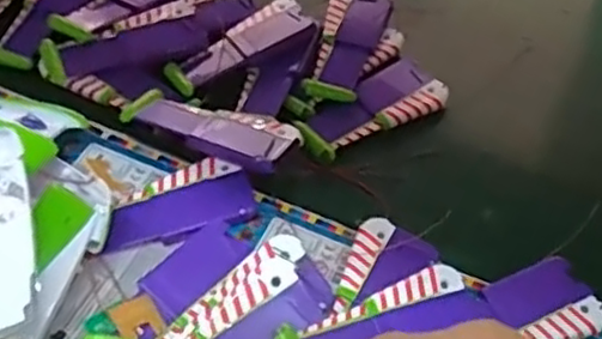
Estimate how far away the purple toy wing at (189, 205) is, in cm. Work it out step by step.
Endpoints: (104, 248), (254, 197)
Real size ≈ 10.4 cm
Apparent size = √((254 - 104)² + (248 - 197)²) = 158 px
Focal length ≈ 760 px
Depth = focal length · real size / apparent size = 760 · 10.4 / 158 = 50.0 cm
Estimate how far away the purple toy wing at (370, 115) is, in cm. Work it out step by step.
Endpoints: (305, 148), (439, 80)
Real size ≈ 11.5 cm
Apparent size = √((439 - 305)² + (148 - 80)²) = 150 px
Depth = focal length · real size / apparent size = 760 · 11.5 / 150 = 58.3 cm
